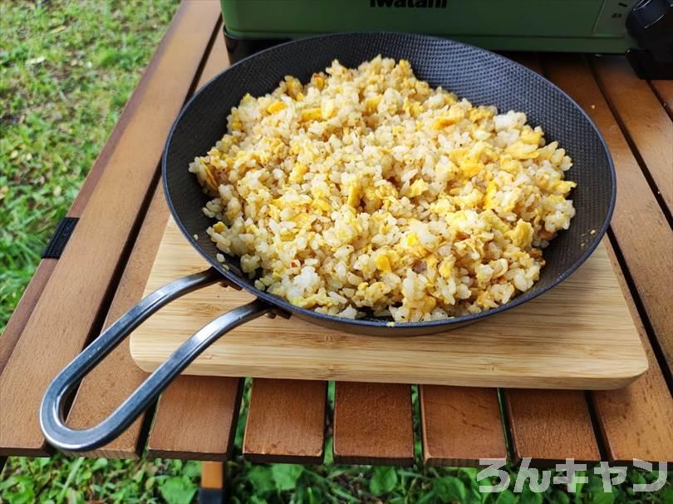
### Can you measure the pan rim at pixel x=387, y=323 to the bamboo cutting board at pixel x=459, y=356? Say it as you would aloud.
Five centimetres

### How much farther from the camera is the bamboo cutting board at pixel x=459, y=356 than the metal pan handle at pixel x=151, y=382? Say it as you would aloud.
Seven centimetres

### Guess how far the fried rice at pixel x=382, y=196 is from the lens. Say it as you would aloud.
Forty-two centimetres

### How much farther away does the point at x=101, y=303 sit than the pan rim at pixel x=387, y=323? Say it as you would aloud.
Seven centimetres

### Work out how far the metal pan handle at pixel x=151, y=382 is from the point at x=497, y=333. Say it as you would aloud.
Seventeen centimetres

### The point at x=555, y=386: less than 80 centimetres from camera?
Yes

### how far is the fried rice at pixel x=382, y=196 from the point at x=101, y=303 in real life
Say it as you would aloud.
Sixteen centimetres

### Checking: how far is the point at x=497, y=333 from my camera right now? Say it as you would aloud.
Forty centimetres

